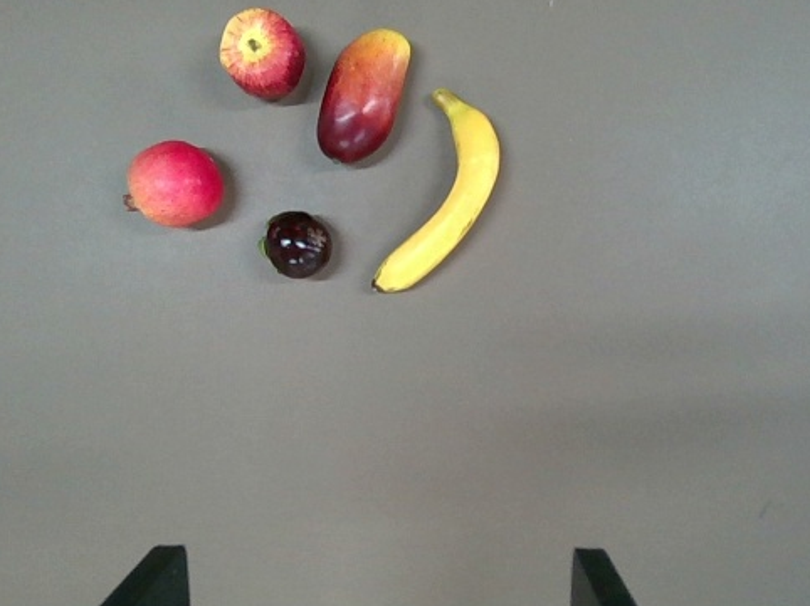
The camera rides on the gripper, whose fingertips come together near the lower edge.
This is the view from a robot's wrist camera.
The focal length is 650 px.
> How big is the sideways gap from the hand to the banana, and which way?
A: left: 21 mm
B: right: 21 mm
B: right: 21 mm
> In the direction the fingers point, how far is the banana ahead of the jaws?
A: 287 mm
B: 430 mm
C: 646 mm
B: 430 mm
